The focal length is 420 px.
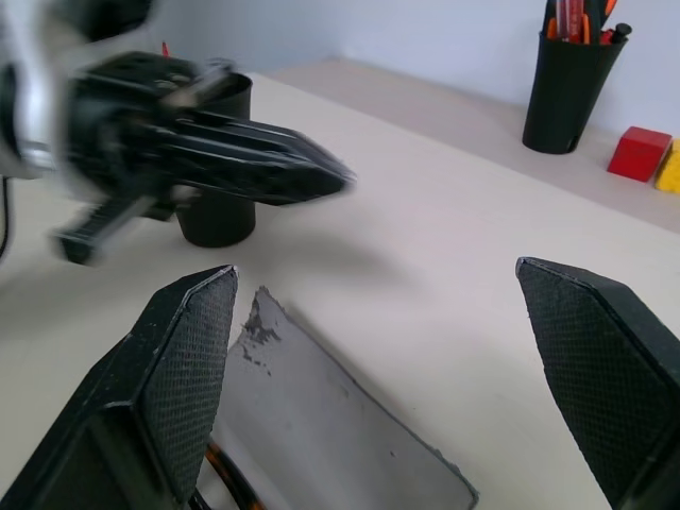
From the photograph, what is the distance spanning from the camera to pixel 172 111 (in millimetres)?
162

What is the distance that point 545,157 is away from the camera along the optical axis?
0.460 m

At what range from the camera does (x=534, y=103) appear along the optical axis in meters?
0.455

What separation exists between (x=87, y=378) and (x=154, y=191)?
12.1 cm

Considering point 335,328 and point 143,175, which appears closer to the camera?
point 143,175

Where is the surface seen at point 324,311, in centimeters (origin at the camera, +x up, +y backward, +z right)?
(-3.7, -27.1, -0.7)

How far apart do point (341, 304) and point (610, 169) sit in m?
0.342

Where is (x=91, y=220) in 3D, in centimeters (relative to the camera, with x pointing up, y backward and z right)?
(1.2, -14.4, -8.4)

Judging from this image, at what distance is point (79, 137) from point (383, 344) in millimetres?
182

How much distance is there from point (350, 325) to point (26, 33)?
0.205 meters

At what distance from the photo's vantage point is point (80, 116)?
0.507ft

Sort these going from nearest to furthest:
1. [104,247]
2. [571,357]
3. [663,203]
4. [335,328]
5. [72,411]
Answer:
1. [72,411]
2. [571,357]
3. [104,247]
4. [335,328]
5. [663,203]

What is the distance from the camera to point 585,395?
0.239 ft

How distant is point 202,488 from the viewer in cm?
18.6

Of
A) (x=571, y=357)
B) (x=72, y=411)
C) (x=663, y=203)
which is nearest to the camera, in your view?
(x=72, y=411)

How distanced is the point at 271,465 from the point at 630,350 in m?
0.169

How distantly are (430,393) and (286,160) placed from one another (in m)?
0.138

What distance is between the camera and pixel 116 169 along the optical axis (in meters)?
0.160

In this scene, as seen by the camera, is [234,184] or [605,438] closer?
[605,438]

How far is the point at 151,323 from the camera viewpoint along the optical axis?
6.8cm

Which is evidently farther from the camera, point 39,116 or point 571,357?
point 39,116

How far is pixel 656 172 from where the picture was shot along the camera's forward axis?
42.2cm

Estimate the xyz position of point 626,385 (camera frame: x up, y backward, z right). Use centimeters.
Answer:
(-2.0, -6.3, 4.4)
